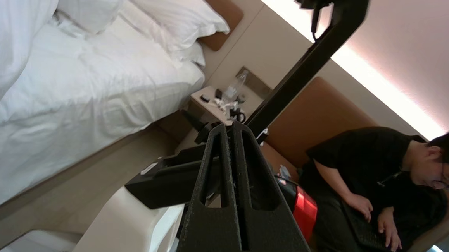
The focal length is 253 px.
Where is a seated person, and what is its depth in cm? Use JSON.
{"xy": [369, 182], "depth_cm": 120.9}
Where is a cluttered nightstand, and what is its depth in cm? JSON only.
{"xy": [212, 102], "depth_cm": 148.3}
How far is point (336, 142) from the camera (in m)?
1.270
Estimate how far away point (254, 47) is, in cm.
157.8
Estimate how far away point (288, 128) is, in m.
1.611
